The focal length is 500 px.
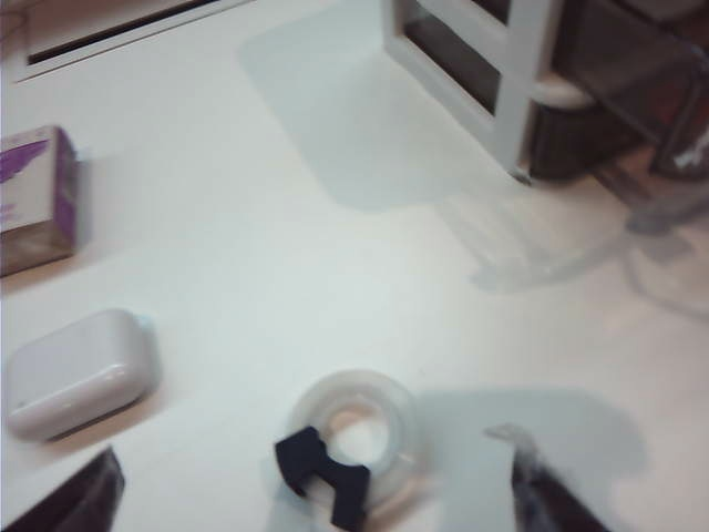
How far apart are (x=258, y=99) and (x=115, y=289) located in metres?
0.146

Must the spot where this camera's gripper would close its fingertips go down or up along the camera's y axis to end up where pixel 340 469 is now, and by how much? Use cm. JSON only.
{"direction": "down", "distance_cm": 3.1}

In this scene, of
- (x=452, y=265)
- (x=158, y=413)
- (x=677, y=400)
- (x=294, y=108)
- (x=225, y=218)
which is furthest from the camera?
(x=294, y=108)

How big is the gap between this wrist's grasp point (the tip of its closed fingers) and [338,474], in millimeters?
82

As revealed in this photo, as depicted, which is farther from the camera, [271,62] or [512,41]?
[271,62]

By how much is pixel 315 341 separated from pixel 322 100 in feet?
0.532

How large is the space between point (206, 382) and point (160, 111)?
0.192 m

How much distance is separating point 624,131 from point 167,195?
0.236 meters

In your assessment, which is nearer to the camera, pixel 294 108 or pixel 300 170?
pixel 300 170

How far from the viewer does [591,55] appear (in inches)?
7.38

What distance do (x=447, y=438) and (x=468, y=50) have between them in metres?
0.187

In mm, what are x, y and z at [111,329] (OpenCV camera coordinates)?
(-104, 26, 207)

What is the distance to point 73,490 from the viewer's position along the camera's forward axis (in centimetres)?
8.2

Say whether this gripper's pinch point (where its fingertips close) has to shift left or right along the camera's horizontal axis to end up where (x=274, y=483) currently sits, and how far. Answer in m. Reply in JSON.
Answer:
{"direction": "left", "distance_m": 0.024}

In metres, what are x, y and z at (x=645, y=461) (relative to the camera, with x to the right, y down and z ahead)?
(0.098, 0.068, 0.176)

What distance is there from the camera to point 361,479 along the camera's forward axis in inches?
6.62

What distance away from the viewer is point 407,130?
285 millimetres

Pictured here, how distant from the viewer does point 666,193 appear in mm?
240

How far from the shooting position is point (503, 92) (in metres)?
0.227

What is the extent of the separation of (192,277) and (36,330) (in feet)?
0.247

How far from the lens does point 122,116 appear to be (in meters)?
0.320

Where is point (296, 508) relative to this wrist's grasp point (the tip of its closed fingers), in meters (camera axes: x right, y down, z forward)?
(-0.015, 0.048, 0.086)

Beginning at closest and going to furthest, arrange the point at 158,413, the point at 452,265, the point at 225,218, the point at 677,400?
the point at 677,400 < the point at 158,413 < the point at 452,265 < the point at 225,218

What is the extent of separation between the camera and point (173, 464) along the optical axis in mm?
195

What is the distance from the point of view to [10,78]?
14.20 inches

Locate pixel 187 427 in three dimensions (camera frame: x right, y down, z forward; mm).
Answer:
(-70, 64, 202)
